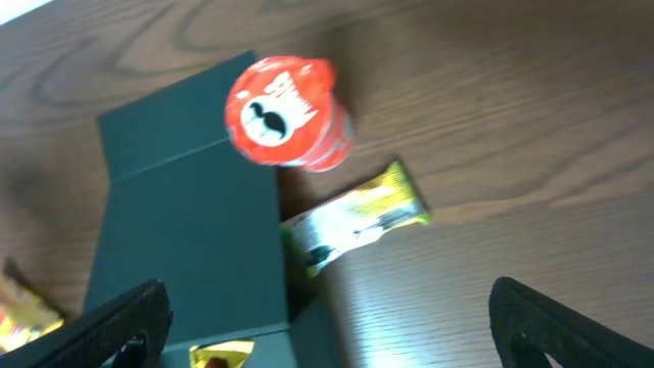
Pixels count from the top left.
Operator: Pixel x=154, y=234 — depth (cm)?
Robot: Estimated at 30.5 centimeters.
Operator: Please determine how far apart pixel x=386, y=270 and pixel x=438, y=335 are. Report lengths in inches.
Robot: About 2.7 inches apart.
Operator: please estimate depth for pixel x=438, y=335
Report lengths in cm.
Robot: I'd say 27.9 centimeters.
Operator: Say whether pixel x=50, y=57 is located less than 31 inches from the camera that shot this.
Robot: yes
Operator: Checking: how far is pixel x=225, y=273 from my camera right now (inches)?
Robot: 10.3 inches.
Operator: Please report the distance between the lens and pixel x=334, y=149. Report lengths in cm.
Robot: 25.3 centimeters.
